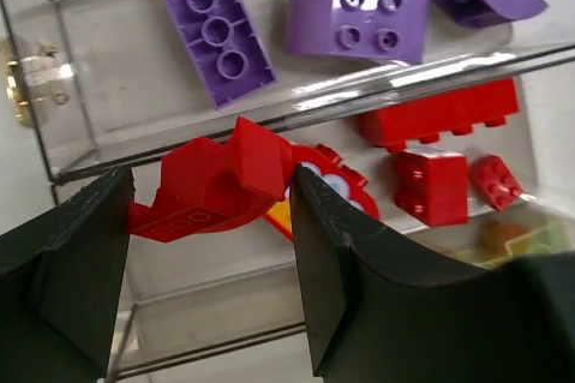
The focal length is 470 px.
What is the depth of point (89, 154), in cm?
22.6
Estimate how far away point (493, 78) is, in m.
0.20
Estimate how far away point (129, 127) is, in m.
0.23
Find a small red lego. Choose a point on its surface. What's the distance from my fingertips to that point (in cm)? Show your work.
Where the fingertips would meet: at (209, 176), depth ≈ 14.9 cm
Small red lego: at (497, 185), depth ≈ 23.2 cm
Forward = object depth - fingertip depth = 23.2 - 14.9 = 8.3 cm
Right of the fingertips ≈ 14.0 cm
Down from the fingertips ≈ 1.4 cm
Straight-line distance = √(forward² + right² + down²) = √(8.3² + 14.0² + 1.4²) = 16.3 cm
